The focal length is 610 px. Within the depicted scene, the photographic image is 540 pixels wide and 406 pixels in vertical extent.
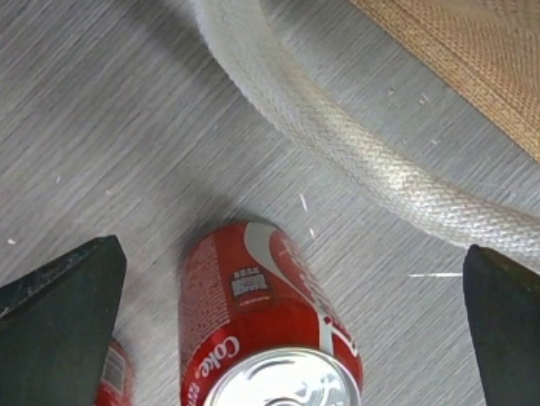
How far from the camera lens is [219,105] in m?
0.281

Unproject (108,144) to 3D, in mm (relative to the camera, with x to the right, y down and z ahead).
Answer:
(-73, -27, 278)

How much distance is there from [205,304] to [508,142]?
0.612 feet

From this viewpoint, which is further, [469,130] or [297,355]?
[469,130]

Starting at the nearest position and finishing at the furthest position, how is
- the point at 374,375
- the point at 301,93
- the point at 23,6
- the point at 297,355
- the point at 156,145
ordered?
the point at 301,93, the point at 297,355, the point at 23,6, the point at 156,145, the point at 374,375

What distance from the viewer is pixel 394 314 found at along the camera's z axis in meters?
0.329

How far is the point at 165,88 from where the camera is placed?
0.902 ft

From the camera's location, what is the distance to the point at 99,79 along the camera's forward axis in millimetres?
269

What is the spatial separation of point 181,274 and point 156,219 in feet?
0.094

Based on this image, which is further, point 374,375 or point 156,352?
point 374,375

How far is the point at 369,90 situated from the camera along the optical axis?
11.46 inches

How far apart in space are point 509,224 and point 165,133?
17.5cm

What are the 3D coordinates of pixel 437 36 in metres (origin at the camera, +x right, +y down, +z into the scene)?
(0.081, -0.080, 0.285)

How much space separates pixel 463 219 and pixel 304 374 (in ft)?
0.258

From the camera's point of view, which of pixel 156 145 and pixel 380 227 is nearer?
pixel 156 145

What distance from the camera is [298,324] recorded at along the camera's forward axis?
0.200 metres

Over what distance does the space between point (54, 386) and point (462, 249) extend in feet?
0.844

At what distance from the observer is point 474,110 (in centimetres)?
30.4

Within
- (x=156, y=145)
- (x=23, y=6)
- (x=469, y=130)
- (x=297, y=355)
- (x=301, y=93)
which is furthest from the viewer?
(x=469, y=130)

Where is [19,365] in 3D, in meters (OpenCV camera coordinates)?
(-0.039, 0.025, 0.097)

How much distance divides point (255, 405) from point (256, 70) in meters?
0.118

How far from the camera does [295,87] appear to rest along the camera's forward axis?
0.131m

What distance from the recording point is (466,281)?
0.148 meters
